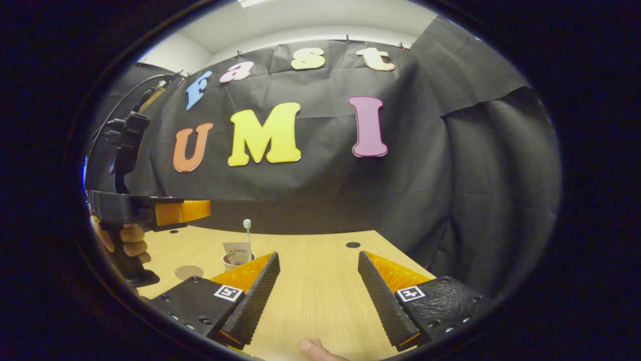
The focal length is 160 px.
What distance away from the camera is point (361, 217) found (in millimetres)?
692

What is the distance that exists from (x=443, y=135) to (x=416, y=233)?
1.833 feet

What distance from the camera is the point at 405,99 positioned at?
0.611 metres

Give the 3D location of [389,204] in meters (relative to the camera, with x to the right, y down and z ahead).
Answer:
(0.299, 0.101, 0.676)

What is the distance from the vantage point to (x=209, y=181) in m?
0.641

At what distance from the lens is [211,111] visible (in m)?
0.658

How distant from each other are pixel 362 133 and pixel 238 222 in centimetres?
71.5

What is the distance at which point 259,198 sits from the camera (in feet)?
2.190

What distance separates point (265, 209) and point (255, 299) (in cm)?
64.3

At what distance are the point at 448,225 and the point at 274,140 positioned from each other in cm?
95.2

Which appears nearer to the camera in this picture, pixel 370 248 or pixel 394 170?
pixel 370 248

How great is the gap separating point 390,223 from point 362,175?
29.2cm

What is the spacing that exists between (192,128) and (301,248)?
932 mm

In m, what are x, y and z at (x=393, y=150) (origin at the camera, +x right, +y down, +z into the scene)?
(0.312, -0.171, 0.645)

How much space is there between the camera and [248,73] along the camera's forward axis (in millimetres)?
674

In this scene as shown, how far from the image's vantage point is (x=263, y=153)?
0.668 metres

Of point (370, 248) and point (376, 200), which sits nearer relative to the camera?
point (370, 248)

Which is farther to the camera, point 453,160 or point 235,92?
point 235,92

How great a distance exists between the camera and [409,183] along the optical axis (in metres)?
0.654

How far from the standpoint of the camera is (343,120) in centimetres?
63.8

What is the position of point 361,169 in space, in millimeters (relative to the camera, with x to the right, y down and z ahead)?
(160, -75, 655)
